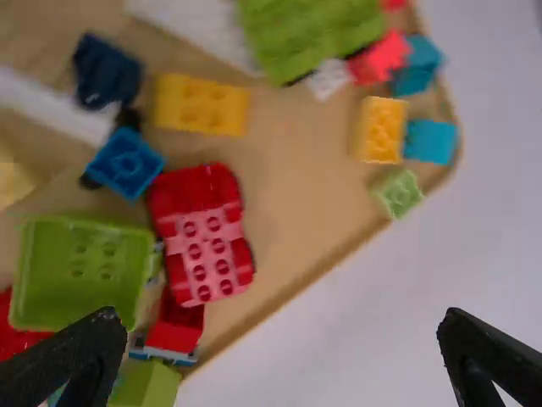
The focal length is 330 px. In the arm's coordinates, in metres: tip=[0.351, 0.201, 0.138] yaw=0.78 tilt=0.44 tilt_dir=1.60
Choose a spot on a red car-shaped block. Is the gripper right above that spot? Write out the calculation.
Red car-shaped block: pixel (205, 233)
Spot straight below the gripper: (217, 231)
Offset right in the picture ≈ -0.008 m
Offset up in the picture ≈ -0.001 m
Picture right, in the arm's axes = (cos(yaw), sin(yaw)) = (cos(0.78), sin(0.78)) = (0.711, 0.703)
Picture up, in the arm's axes = (-sin(yaw), cos(yaw)) = (-0.703, 0.711)
Move = offset right · picture right + offset up · picture up = -0.008 · (0.711, 0.703) + (-0.001) · (-0.703, 0.711) = (-0.005, -0.006) m
Target = tip + move = (0.351, 0.201) + (-0.005, -0.006) = (0.346, 0.195) m
Distance to move = √((-0.005)² + (-0.006)²) = 0.008 m
Lined up (within 0.02 m)? 0.008 < 0.02, so yes
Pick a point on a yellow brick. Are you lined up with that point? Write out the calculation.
Yellow brick: pixel (201, 103)
Spot straight below the gripper: (217, 231)
Offset right in the picture ≈ -0.008 m
Offset up in the picture ≈ 0.083 m
Picture right, in the arm's axes = (cos(yaw), sin(yaw)) = (cos(0.78), sin(0.78)) = (0.711, 0.703)
Picture up, in the arm's axes = (-sin(yaw), cos(yaw)) = (-0.703, 0.711)
Move = offset right · picture right + offset up · picture up = -0.008 · (0.711, 0.703) + 0.083 · (-0.703, 0.711) = (-0.064, 0.053) m
Target = tip + move = (0.351, 0.201) + (-0.064, 0.053) = (0.287, 0.254) m
Distance to move = √((-0.064)² + 0.053²) = 0.083 m
Lined up (within 0.02 m)? 0.083 ≥ 0.02, so no
